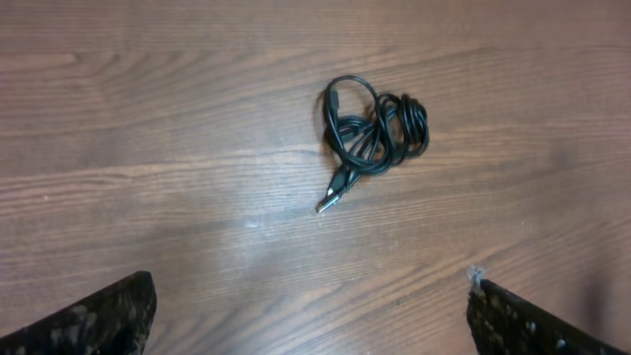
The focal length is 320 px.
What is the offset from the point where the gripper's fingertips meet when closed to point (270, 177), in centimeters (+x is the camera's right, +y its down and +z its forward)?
(-5.0, -3.5, 26.5)

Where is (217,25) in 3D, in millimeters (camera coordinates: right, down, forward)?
(-115, -178, 371)

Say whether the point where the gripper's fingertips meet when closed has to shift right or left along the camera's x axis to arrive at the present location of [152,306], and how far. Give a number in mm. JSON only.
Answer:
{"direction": "left", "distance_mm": 47}

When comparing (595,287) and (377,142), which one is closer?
(377,142)

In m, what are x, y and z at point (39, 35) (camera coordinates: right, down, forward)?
(-0.280, -0.144, 0.322)

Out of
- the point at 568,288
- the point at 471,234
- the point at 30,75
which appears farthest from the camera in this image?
the point at 568,288

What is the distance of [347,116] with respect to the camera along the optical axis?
15.40 inches

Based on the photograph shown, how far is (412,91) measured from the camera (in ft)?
1.40

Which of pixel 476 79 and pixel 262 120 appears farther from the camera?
pixel 476 79

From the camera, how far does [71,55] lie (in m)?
0.33

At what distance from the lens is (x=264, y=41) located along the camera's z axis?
1.255ft

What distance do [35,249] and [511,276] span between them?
1.764 ft

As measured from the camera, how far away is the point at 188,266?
1.067ft

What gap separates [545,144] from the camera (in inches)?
18.59

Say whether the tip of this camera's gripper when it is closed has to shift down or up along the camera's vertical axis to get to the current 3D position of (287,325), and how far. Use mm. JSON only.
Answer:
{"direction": "down", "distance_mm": 124}

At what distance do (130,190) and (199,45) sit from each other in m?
0.18

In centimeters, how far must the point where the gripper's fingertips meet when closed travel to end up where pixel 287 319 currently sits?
27.5

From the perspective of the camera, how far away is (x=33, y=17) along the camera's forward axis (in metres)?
0.32

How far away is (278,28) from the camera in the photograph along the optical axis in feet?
1.28

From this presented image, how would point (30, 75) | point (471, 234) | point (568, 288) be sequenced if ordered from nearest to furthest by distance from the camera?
point (30, 75) → point (471, 234) → point (568, 288)

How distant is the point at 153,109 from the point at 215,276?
0.19m

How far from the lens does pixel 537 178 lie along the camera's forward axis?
458 millimetres

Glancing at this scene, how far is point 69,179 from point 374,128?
323mm

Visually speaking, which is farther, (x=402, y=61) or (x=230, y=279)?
(x=402, y=61)

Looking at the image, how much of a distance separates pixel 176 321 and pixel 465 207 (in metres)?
0.36

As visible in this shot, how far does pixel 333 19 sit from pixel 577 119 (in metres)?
0.41

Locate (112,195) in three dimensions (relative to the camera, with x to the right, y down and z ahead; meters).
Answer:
(-0.203, 0.018, 0.317)
